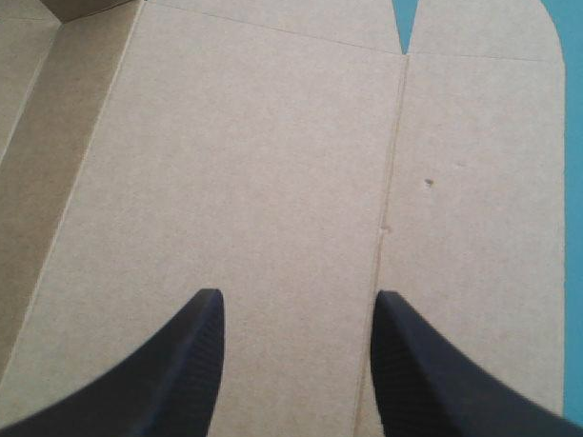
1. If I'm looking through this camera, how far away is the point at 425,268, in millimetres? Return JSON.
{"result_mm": 263}
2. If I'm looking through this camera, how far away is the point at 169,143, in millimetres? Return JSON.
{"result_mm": 287}
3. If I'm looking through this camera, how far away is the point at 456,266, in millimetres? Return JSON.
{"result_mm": 263}
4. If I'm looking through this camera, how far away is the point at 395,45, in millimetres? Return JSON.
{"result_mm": 310}
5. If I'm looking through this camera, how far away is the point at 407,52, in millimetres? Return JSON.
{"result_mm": 308}
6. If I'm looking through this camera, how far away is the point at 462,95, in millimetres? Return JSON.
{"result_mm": 296}
